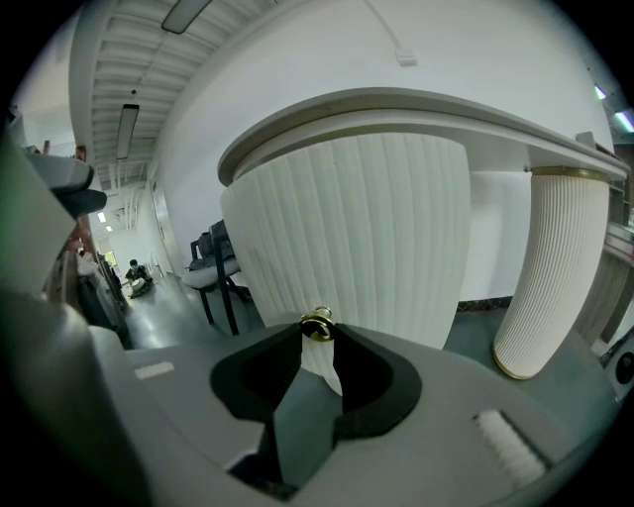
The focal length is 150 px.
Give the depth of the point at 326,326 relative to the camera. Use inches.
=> Looks like 4.0 in.
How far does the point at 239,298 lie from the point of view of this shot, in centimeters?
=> Roughly 120.2 cm.
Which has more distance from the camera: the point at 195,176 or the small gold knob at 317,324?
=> The point at 195,176 lies farther out.
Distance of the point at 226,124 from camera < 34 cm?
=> no
